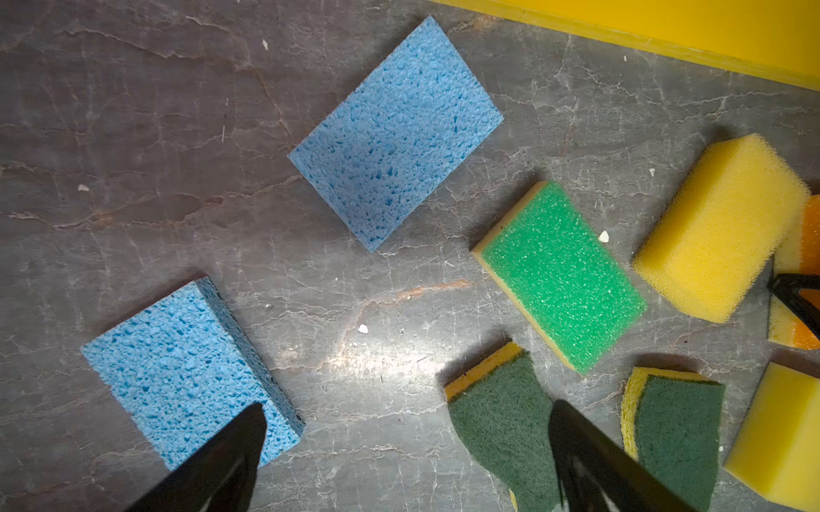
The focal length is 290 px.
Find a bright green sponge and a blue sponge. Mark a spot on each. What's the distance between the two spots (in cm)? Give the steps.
Bright green sponge: pixel (542, 253), depth ~ 19.3 cm
Blue sponge: pixel (420, 114), depth ~ 18.1 cm
Gap across the image ~ 11.6 cm
Depth gap = 19.3 - 18.1 = 1.2 cm
Distance = sqrt(gap across the image**2 + depth gap**2) = sqrt(11.6**2 + 1.2**2) = 11.7 cm
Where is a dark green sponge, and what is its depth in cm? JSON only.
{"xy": [679, 408], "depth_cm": 21.4}
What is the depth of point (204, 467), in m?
0.07
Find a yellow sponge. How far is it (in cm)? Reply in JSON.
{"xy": [736, 207], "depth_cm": 20.1}
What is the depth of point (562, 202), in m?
0.19
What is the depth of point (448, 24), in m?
0.19
